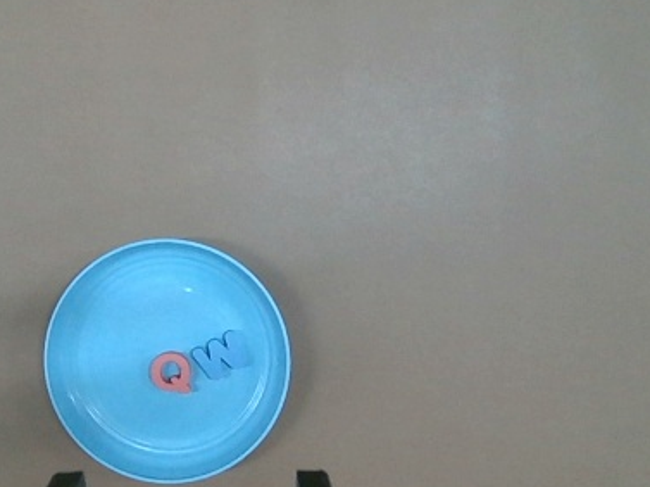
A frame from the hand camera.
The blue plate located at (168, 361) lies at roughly 0.549 metres from the camera.
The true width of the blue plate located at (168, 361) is 0.198 metres.
